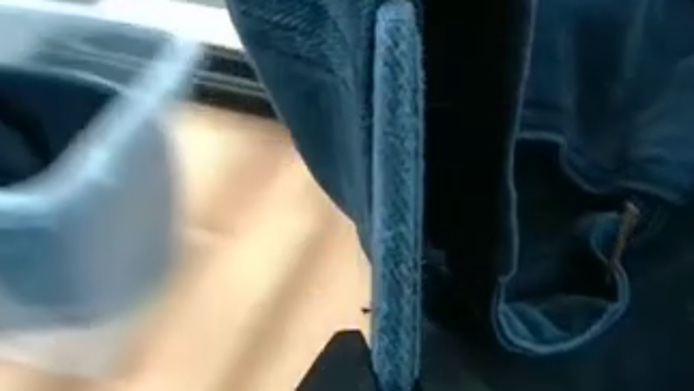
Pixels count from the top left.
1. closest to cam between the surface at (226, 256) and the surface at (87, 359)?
surface at (87, 359)
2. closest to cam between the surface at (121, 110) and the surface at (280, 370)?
surface at (121, 110)
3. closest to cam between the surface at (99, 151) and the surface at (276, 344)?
surface at (99, 151)
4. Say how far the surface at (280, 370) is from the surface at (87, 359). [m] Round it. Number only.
0.12
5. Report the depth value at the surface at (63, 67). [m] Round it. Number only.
0.44
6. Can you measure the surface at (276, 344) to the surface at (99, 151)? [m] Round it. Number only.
0.18
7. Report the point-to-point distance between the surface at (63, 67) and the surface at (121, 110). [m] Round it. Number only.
0.11
